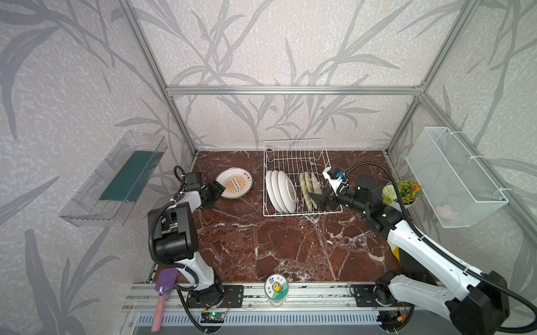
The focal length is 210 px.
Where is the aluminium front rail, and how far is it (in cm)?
(134, 294), 76.5 cm
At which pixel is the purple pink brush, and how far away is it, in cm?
(168, 277), 79.9 cm
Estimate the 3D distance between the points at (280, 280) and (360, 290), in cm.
30.5
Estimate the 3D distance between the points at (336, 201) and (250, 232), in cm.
43.8
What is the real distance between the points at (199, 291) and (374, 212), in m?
0.578
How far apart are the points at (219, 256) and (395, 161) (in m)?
1.090
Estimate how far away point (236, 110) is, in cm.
106.9
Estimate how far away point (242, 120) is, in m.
1.121
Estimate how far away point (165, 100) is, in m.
0.977
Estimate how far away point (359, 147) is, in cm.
127.8
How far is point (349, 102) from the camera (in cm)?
104.9
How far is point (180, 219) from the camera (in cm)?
49.9
